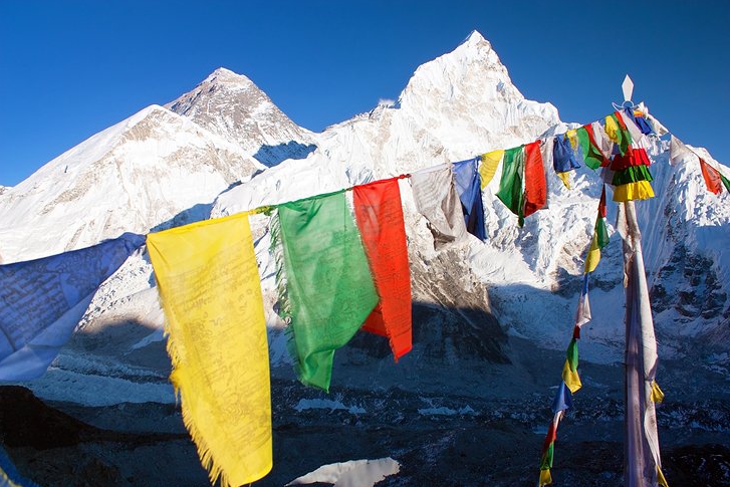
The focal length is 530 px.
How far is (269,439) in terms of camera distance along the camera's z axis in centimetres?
488

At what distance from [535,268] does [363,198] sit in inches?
1964

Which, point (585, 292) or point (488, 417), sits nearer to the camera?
point (585, 292)

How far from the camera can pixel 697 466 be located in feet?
41.4

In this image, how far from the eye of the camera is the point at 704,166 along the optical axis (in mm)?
7285

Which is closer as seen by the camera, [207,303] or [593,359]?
[207,303]

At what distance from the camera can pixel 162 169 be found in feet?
194

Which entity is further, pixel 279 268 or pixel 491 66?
pixel 491 66

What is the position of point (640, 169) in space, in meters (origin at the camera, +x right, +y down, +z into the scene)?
(3.28, -0.89, 6.38)

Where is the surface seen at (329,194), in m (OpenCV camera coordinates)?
(-0.37, -0.52, 5.68)

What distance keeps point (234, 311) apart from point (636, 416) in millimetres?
4555

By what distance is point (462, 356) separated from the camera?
37963mm

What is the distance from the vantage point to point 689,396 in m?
30.5

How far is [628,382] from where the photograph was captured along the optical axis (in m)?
6.07

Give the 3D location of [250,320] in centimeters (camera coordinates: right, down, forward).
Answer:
(-106, 72, 495)

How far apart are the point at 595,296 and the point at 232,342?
5094 centimetres

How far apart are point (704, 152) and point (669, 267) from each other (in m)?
20.0

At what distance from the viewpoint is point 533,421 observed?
26.8 meters

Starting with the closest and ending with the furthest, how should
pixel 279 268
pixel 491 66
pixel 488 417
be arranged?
1. pixel 279 268
2. pixel 488 417
3. pixel 491 66

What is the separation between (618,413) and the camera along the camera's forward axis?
27.0 m

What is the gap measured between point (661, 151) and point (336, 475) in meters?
55.6

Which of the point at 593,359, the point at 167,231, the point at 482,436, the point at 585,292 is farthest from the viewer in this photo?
the point at 593,359

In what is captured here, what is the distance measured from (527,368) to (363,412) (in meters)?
16.0
